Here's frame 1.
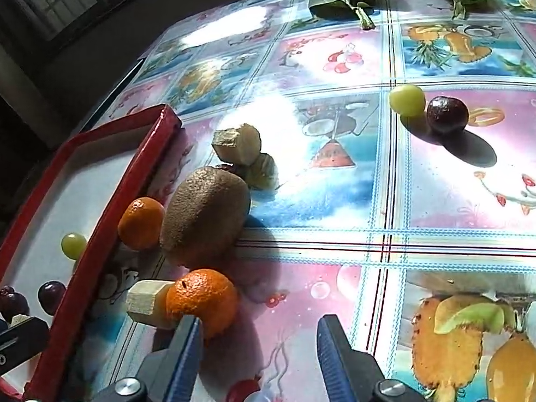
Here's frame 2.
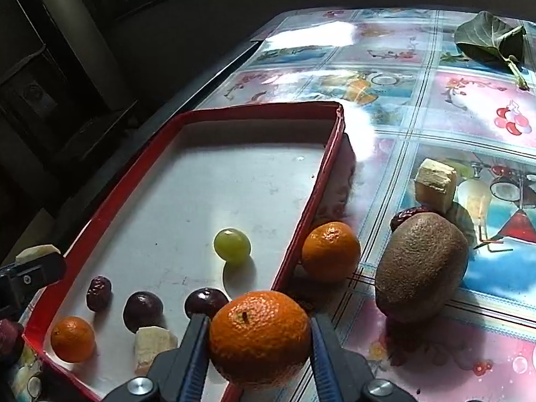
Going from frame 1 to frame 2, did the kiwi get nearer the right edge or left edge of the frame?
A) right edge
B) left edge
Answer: A
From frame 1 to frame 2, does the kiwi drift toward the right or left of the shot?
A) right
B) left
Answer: A
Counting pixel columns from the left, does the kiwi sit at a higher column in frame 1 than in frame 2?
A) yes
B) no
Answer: B
